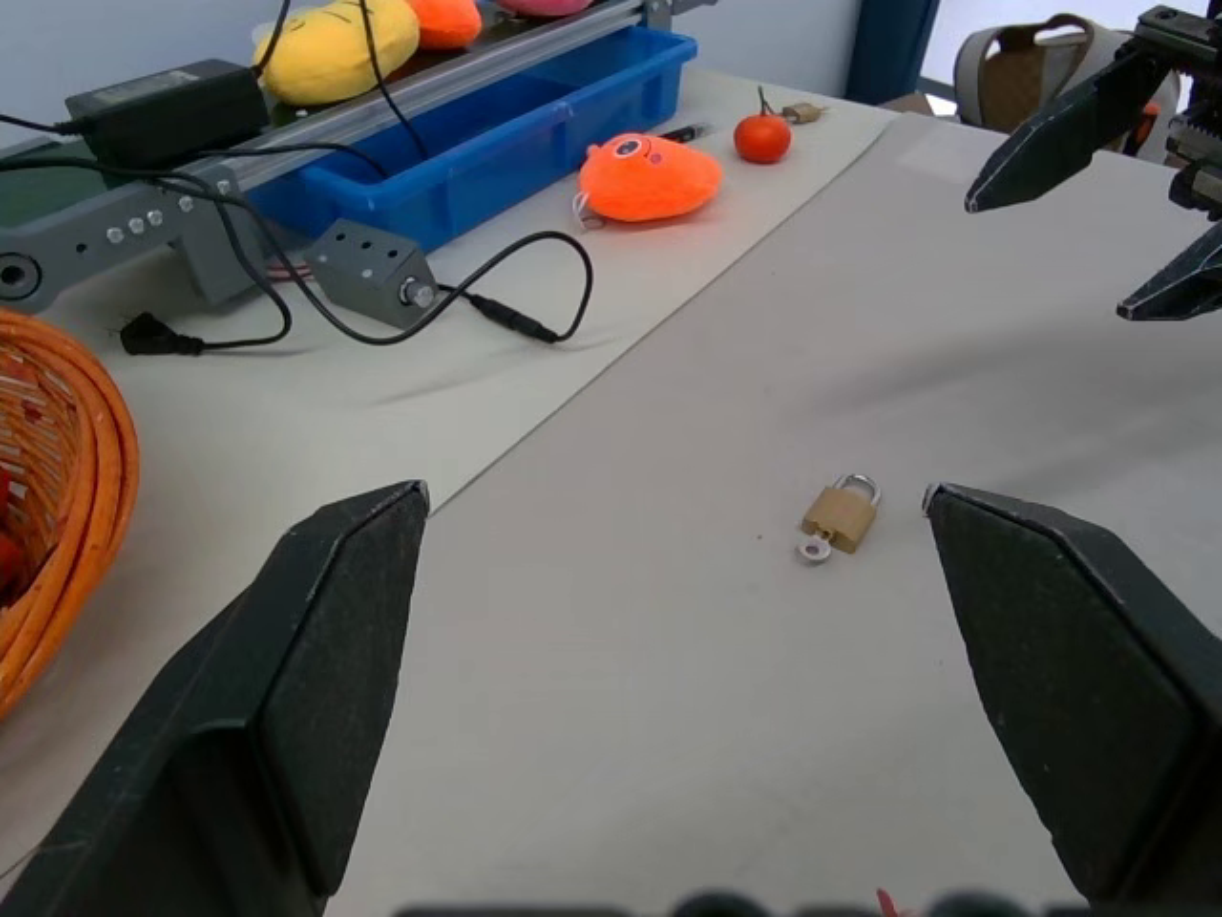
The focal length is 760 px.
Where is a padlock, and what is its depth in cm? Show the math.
Pixel: (842, 514)
Opposite edges: (820, 496), (869, 524)
Span in the image = sqrt((869 - 820)^2 + (524 - 496)^2) = 56 px
Actual span: about 2.3 cm
Depth = focal length * actual span / span in the image = 760 * 2.3 / 56 = 31.2 cm
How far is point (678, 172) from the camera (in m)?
0.52
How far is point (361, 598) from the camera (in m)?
0.08
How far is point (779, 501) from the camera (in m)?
0.33
